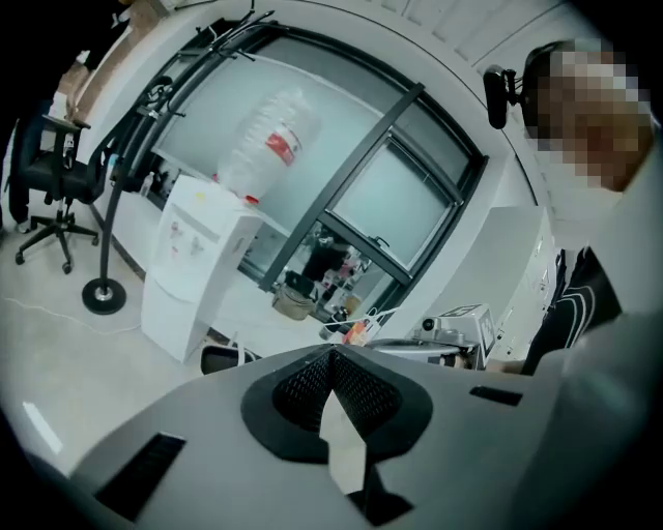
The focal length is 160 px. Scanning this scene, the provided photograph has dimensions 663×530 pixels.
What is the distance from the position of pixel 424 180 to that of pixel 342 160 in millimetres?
667

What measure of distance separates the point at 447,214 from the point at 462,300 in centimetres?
75.5

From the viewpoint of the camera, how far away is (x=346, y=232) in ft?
3.307

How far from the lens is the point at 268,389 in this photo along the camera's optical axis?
50 millimetres

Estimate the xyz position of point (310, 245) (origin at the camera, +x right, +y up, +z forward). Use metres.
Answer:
(-0.166, 0.153, 1.184)

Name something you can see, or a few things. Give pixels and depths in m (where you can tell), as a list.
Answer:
- red label (283, 150): 0.467 m
- black office chair (52, 176)
- white box-shaped water dispenser (192, 270)

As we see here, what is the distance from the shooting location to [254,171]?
45.5 centimetres

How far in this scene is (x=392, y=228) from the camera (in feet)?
3.602

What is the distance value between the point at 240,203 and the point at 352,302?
3.745 ft

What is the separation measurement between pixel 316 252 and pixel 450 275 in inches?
38.01

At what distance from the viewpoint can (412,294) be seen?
108.0 cm

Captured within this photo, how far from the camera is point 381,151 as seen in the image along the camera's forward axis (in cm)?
97.8

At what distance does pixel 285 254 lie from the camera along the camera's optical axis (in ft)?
3.218

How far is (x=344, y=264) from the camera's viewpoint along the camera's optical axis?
1.256 metres

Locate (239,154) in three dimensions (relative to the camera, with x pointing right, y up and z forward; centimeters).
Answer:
(-30.0, 36.3, 40.3)

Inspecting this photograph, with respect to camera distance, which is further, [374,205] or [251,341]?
[374,205]

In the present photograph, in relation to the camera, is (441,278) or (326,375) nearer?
(326,375)

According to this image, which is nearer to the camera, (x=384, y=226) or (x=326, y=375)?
(x=326, y=375)
